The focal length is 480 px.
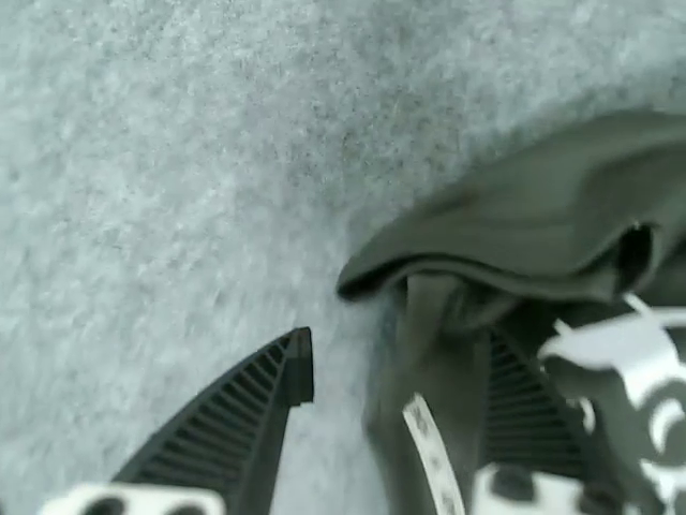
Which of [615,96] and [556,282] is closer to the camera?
[556,282]

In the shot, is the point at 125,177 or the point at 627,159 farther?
the point at 125,177

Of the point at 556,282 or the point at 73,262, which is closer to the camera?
the point at 556,282

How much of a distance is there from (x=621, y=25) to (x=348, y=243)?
0.125m

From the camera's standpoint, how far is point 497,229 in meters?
0.149

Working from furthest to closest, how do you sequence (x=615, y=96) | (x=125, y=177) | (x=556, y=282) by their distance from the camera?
(x=125, y=177)
(x=615, y=96)
(x=556, y=282)

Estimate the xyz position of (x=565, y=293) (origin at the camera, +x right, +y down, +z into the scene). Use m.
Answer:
(0.063, 0.010, 0.136)

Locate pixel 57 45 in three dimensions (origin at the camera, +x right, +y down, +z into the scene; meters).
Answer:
(-0.116, -0.087, 0.198)

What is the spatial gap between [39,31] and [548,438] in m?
0.233

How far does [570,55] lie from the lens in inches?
6.91

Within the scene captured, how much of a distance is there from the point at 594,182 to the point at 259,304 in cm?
12.3

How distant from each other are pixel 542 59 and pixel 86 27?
17.9 centimetres

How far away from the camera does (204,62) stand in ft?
0.625

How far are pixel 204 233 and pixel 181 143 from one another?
0.037m

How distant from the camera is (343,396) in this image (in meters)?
0.187

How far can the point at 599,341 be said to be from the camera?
13.1cm

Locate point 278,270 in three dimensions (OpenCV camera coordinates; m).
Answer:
(-0.025, 0.005, 0.189)

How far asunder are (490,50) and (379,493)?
171 mm

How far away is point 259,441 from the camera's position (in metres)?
0.091

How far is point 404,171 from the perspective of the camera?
0.183 m

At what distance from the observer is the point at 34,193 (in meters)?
0.200

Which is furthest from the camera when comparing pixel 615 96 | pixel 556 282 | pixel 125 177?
pixel 125 177

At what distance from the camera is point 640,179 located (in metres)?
0.137
